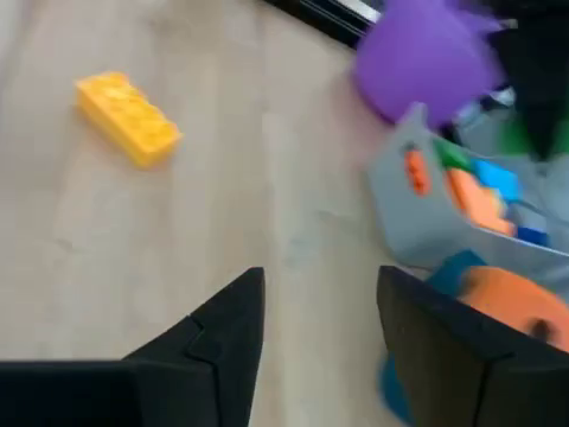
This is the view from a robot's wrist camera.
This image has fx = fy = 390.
If you removed whichever of the blue brick at (x=496, y=177) or the yellow brick at (x=113, y=104) is further right in the image, which would remain?
the yellow brick
If a crop box centered on the yellow brick at (x=113, y=104) were slid until it was centered on the blue brick at (x=496, y=177), would it slide right or left?
right
Which of the blue brick at (x=496, y=177) or the yellow brick at (x=113, y=104) sits with a smaller gap to the image's upper border?
the yellow brick
Cutting a taut straight cable from the camera to each object, which object, the yellow brick at (x=113, y=104) or the blue brick at (x=496, y=177), gets the longer cable?
the blue brick
In a depth map from this camera where larger values mean farther, would the blue brick at (x=496, y=177) have a smaller value than the yellow brick at (x=113, y=104)?
no
